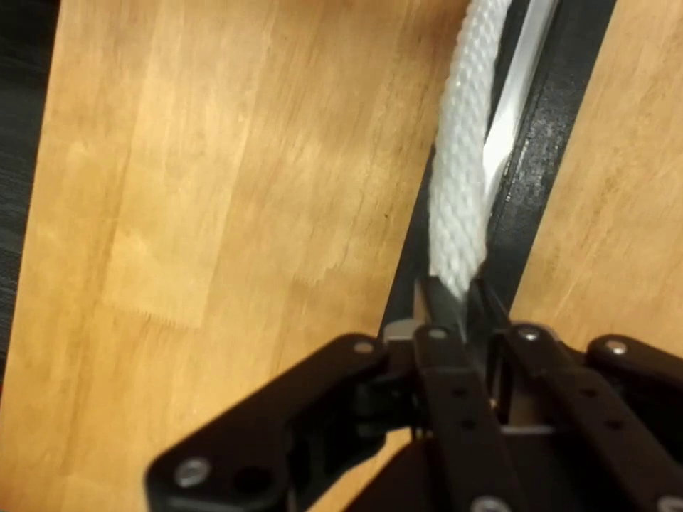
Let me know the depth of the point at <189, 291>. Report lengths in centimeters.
38
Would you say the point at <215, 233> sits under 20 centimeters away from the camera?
No.
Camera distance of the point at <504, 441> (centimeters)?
8
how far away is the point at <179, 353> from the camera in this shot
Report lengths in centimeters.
39
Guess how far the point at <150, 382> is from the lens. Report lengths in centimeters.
40
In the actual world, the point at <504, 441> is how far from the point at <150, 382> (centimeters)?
37
